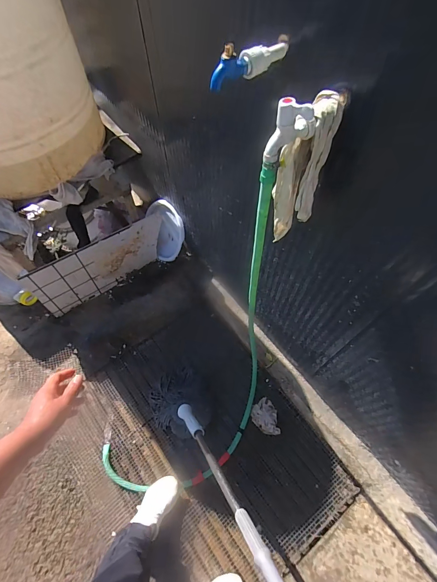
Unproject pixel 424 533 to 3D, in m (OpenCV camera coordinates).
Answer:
(0.786, 0.924, 1.162)

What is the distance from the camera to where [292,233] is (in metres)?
0.801

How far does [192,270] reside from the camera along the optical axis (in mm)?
1671

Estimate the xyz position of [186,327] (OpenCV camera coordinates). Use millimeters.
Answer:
(-163, 186, 1542)

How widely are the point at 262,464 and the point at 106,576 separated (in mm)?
731

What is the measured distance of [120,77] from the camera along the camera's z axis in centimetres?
142.9

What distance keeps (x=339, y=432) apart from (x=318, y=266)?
86.4 centimetres

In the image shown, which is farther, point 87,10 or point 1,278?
point 1,278

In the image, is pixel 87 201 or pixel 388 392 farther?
pixel 87 201

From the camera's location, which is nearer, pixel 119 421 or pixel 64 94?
pixel 64 94

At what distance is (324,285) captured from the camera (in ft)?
2.735

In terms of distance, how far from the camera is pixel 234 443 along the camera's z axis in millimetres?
1271

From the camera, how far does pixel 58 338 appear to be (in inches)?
60.75

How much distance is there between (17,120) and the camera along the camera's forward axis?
3.363 ft

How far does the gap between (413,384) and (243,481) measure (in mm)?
774

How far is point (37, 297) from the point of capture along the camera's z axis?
1411mm

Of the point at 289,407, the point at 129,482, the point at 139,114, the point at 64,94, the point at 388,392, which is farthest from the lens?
the point at 139,114

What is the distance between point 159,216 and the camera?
1.490 m

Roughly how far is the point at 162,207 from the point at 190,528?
143.2 centimetres

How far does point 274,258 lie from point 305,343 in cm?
38.1

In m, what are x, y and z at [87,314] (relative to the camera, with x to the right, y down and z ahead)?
(-0.686, 0.124, 1.595)

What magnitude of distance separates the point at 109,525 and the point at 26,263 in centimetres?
104.1

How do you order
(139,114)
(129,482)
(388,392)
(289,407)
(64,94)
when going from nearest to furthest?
(388,392) → (64,94) → (129,482) → (289,407) → (139,114)
